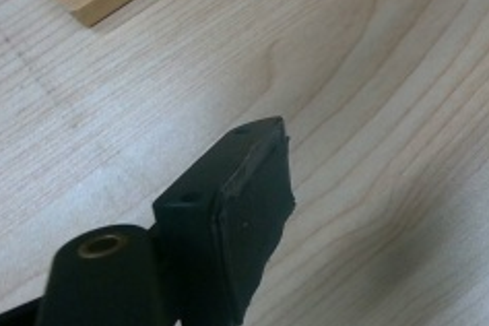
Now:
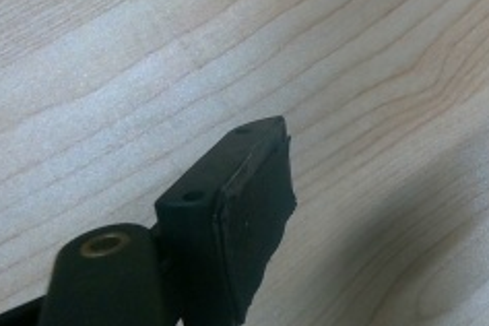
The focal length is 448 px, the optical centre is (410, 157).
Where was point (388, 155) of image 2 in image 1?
[345, 287]
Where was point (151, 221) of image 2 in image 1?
out of view
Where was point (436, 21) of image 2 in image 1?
[382, 153]
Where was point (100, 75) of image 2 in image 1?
hidden
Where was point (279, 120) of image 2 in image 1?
on the gripper
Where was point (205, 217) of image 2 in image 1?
on the gripper
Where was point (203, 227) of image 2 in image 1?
on the gripper
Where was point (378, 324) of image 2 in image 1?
out of view
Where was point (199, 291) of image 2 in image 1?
on the gripper
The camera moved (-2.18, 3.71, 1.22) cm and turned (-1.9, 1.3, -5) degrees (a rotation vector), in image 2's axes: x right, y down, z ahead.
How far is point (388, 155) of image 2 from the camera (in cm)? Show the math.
Match in image 1: (345, 287)
Lens distortion: small
Without the rotation = (345, 287) rotated by (1.9, -1.3, 5) degrees = (325, 265)
Parallax in y = 265 - 155 = 110 px
Pixels from centre = 265 - 157 = 108 px
Depth = (focal length × move down - pixels from centre × move ahead) / parallax = (448 × 3.71 - 108 × 1.22) / 110 = (1662.08 - 131.76) / 110 = 1530.32 / 110 = 13.9 cm
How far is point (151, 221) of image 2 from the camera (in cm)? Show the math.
Match in image 1: out of view, so can't triangulate
Depth ≈ 12.7 cm
